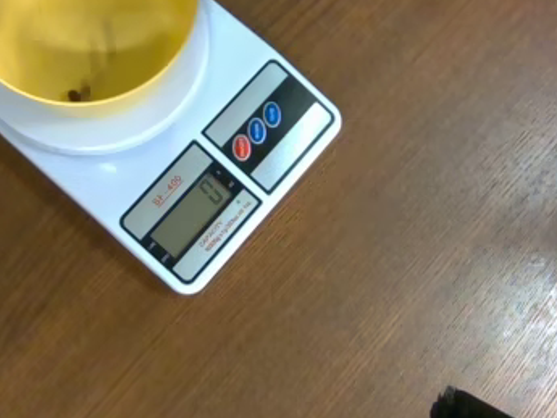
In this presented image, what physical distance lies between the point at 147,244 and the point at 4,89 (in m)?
0.119

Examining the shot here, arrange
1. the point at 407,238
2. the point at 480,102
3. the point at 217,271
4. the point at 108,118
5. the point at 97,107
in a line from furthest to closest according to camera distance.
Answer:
1. the point at 480,102
2. the point at 407,238
3. the point at 217,271
4. the point at 108,118
5. the point at 97,107

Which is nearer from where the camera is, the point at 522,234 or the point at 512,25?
the point at 522,234

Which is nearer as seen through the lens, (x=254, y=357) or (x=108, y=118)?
(x=108, y=118)

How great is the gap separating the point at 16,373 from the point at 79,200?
4.21 inches

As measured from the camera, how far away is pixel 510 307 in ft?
1.153

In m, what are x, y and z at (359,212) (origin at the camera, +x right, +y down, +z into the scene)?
(0.050, 0.002, 0.346)

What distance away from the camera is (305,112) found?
336 millimetres

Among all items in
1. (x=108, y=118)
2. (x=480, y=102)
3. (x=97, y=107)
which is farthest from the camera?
(x=480, y=102)

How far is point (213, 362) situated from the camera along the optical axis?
30.5cm

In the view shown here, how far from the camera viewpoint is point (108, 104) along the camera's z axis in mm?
248

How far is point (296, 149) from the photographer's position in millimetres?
331

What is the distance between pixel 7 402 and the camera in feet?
0.903

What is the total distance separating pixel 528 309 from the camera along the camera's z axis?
354 millimetres

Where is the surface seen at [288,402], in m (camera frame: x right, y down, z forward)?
(0.005, 0.114, 0.309)

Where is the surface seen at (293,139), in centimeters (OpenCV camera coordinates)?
(0.8, -4.3, 33.1)

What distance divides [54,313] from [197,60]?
0.173 m

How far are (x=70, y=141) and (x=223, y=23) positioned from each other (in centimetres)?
12.4

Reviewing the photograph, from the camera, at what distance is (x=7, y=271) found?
29.2cm

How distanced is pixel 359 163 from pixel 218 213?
10.2 cm

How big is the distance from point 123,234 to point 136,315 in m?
0.050

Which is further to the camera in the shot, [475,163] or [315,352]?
[475,163]

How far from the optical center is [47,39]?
0.943 feet
